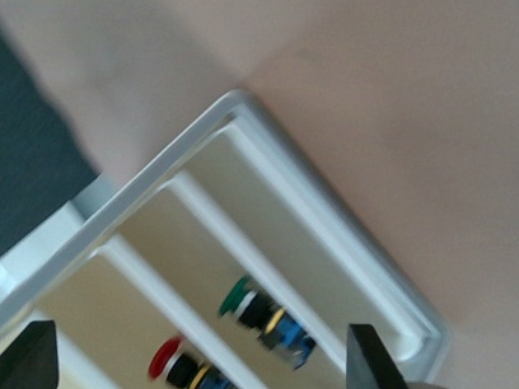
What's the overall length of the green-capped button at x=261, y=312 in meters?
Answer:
0.079 meters
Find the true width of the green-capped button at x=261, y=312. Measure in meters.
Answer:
0.033 meters
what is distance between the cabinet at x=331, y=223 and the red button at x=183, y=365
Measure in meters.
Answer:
0.163 meters
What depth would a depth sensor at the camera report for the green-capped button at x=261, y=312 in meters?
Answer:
0.385 meters
